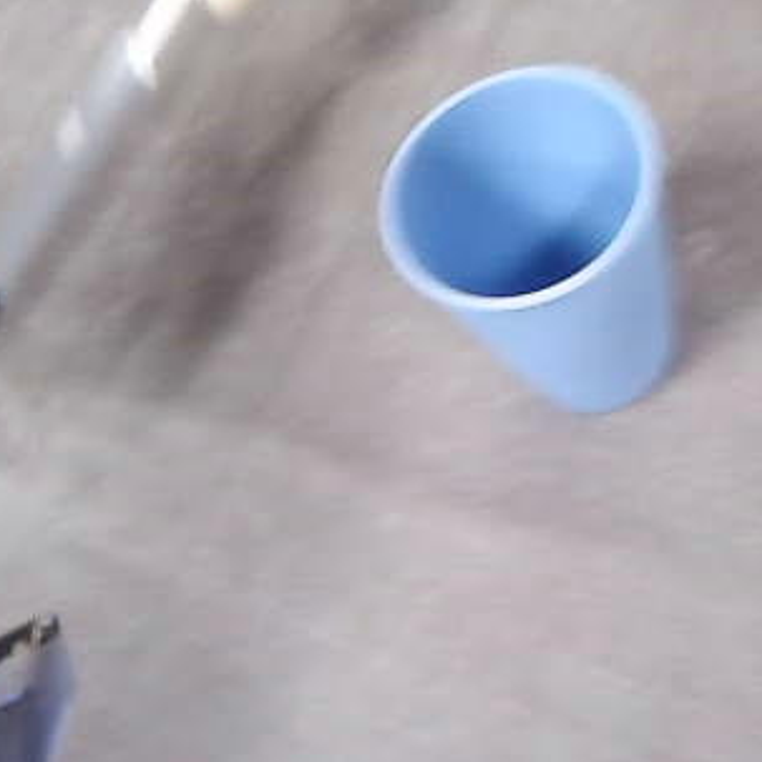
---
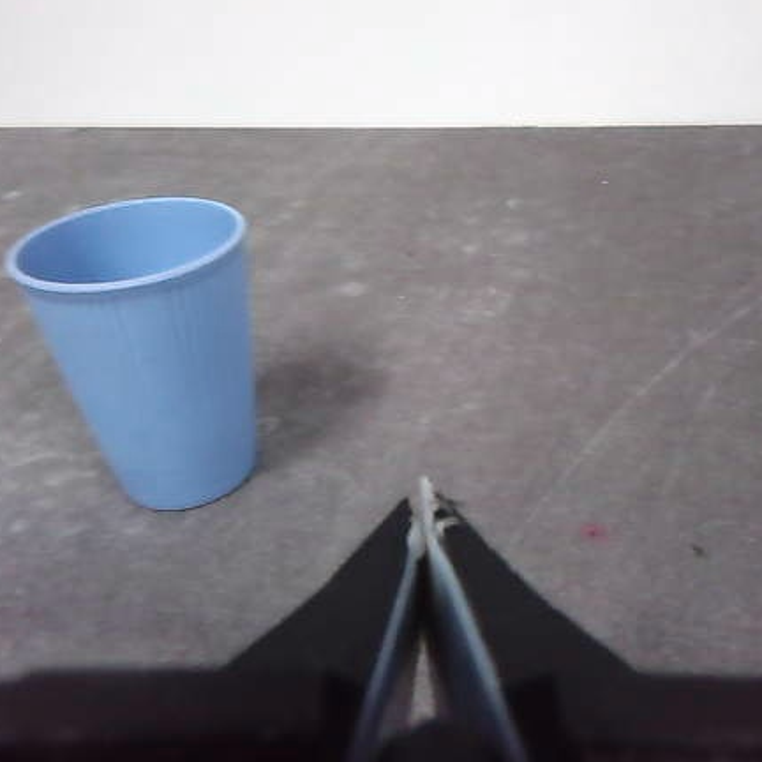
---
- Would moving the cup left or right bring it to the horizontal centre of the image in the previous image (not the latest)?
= left
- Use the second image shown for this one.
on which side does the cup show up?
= left
